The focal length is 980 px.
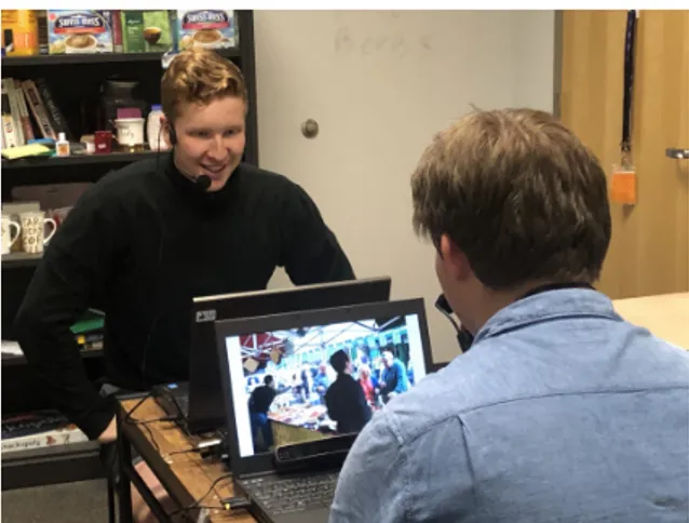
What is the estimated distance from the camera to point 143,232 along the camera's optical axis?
2207 millimetres

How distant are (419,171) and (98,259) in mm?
1334

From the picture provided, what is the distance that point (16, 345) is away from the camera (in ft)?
10.8

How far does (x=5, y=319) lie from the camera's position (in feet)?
11.3

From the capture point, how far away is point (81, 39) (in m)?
3.17

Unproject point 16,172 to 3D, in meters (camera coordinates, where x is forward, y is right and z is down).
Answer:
(3.43, -1.15, -0.31)

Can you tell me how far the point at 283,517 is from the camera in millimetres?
1383

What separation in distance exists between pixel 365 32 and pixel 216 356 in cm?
230

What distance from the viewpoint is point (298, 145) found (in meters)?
3.70

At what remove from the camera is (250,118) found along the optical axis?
10.9ft

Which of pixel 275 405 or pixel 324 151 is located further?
pixel 324 151

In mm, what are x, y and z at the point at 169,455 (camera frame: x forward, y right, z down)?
(1672, -301, 332)

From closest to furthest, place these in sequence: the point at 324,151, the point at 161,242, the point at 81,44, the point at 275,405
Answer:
1. the point at 275,405
2. the point at 161,242
3. the point at 81,44
4. the point at 324,151

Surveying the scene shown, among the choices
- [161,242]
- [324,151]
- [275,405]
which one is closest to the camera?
[275,405]

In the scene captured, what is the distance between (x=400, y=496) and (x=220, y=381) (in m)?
0.79

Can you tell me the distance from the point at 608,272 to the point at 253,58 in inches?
57.4

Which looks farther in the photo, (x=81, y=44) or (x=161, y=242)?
(x=81, y=44)

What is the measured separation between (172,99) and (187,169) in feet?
0.53

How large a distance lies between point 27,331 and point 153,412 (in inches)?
17.6

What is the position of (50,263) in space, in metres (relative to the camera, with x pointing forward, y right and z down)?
(2.16, -0.65, 0.00)

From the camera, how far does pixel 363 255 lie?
152 inches

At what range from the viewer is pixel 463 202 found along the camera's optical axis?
37.6 inches

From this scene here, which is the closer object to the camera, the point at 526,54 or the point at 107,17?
the point at 107,17
